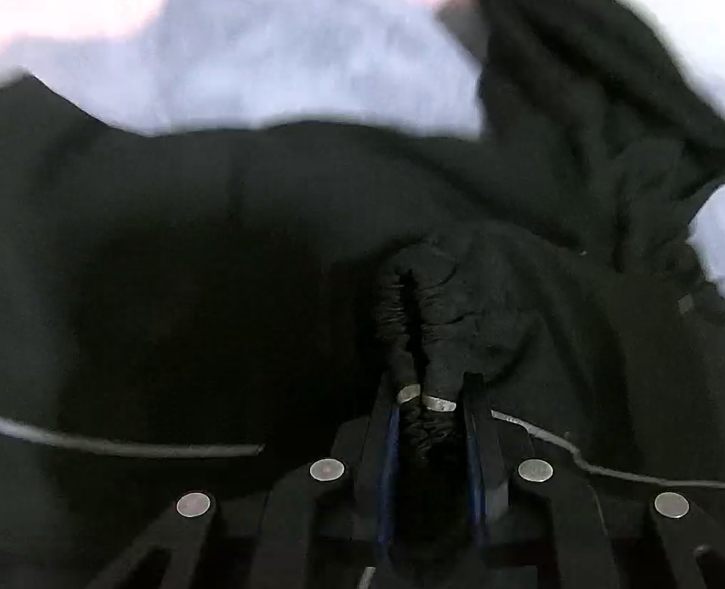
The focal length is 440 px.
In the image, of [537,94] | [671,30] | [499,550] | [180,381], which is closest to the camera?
[499,550]

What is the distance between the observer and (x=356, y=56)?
0.207 meters

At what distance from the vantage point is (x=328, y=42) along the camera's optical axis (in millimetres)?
203

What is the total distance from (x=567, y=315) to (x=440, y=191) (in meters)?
0.085

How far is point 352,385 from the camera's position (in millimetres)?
154

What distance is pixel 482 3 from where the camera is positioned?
0.228 m

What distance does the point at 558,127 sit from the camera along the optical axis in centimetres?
23.3

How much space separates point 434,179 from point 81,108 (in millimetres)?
161

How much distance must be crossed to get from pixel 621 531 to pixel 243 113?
0.621 ft

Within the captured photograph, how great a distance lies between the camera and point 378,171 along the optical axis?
188 mm

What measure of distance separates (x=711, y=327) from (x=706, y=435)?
0.090m

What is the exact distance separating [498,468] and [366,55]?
0.686 feet

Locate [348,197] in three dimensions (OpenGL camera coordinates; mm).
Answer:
(-6, 40, -180)

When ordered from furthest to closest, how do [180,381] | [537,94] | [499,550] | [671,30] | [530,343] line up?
[671,30] → [537,94] → [530,343] → [180,381] → [499,550]

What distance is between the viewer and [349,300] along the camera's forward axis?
0.542 feet

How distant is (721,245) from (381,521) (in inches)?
16.29

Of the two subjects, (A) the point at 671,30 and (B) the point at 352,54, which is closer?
(B) the point at 352,54

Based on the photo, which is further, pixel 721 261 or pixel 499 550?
pixel 721 261

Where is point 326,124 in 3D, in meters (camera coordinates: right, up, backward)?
(-0.017, 0.073, -0.182)

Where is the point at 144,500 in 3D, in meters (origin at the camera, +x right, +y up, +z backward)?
(-0.072, -0.065, -0.117)

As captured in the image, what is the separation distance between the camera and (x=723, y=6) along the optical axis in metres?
0.337

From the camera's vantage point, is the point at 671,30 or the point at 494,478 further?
the point at 671,30

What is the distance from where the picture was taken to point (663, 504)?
2.35 inches
